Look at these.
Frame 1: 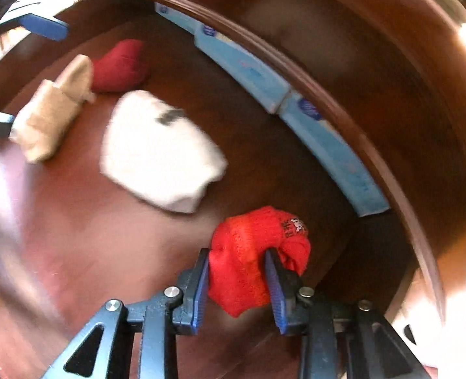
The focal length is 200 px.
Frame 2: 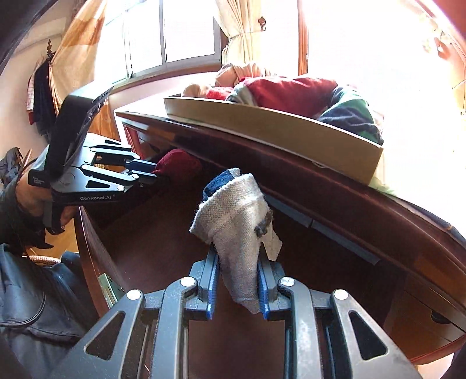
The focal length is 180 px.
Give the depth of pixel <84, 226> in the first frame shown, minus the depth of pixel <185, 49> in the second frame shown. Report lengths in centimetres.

-88.8 centimetres.

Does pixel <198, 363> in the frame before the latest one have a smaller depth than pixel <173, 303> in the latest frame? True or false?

False.

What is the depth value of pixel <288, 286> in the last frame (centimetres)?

Approx. 7.3 centimetres.

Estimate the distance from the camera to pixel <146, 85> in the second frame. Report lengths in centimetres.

Approx. 119.1 centimetres.

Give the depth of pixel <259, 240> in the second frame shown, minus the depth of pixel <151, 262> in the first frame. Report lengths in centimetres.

-3.5 centimetres.

